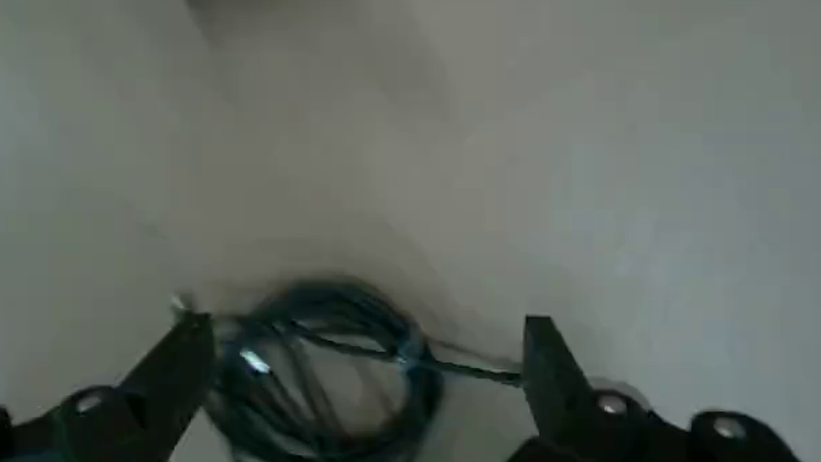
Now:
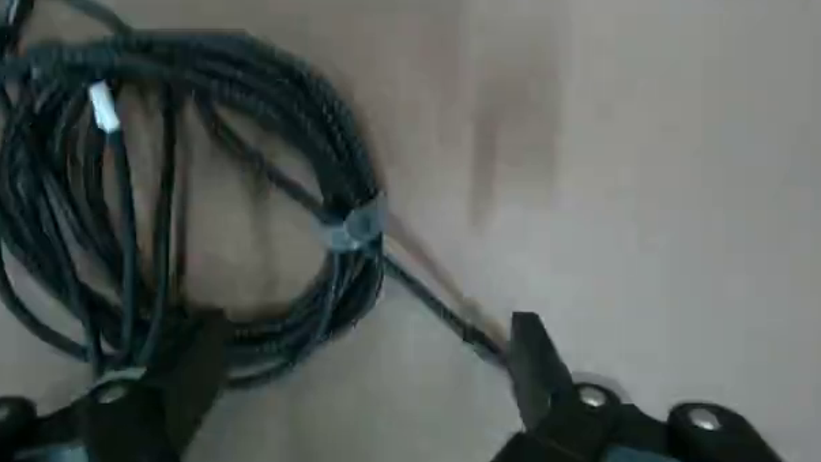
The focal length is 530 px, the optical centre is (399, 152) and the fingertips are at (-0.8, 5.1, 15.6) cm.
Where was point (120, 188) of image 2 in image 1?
[282, 395]
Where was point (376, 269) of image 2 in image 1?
[433, 371]
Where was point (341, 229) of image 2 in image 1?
[399, 360]
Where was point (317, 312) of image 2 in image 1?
[414, 410]
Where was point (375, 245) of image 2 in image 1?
[424, 358]
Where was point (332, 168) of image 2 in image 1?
[383, 332]
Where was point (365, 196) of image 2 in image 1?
[401, 334]
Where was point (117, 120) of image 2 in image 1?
[264, 363]
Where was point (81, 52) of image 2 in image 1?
[228, 336]
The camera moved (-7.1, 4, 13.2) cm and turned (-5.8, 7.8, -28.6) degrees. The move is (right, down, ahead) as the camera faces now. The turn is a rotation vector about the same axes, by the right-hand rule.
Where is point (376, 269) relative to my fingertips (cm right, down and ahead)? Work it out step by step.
In image 1: (433, 371)
Lens distortion: small
Without the rotation = (433, 371) rotated by (5.8, -7.8, 28.6) degrees = (270, 287)
Parallax in x = 270 - 376 = -106 px
Pixels from centre = 270 - 399 = -129 px
Depth = (focal length * move right - pixels from centre * move ahead) / parallax = (530 * (-7.1) - (-129) * 13.2) / (-106) = (-3763 - (-1702.8)) / (-106) = -2060.2 / (-106) = 19.4 cm
Right of the camera = (x - centre x) * depth / focal length = (376 - 399) * 19.4 / 530 = -0.8 cm
Down from the camera = (y - centre y) * depth / focal length = (269 - 152) * 19.4 / 530 = 4.3 cm
From the fingertips = (right, down, depth) - fingertips = (-0.8, 4.3, 19.4) - (-0.8, 5.1, 15.6) = (0.0, -0.8, 3.8) cm
Between the fingers? no
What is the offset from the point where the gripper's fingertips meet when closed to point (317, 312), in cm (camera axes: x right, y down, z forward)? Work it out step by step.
In image 1: (414, 410)
Lens distortion: small
Without the rotation = (414, 410) rotated by (5.8, -7.8, 28.6) degrees = (235, 312)
Parallax in x = 235 - 317 = -82 px
Pixels from centre = 235 - 399 = -164 px
Depth = (focal length * move right - pixels from centre * move ahead) / parallax = (530 * (-7.1) - (-164) * 13.2) / (-82) = (-3763 - (-2164.8)) / (-82) = -1598.2 / (-82) = 19.5 cm
Right of the camera = (x - centre x) * depth / focal length = (317 - 399) * 19.5 / 530 = -3.0 cm
Down from the camera = (y - centre y) * depth / focal length = (312 - 152) * 19.5 / 530 = 5.9 cm
From the fingertips = (right, down, depth) - fingertips = (-3.0, 5.9, 19.5) - (-0.8, 5.1, 15.6) = (-2.2, 0.8, 3.9) cm
Between the fingers? no
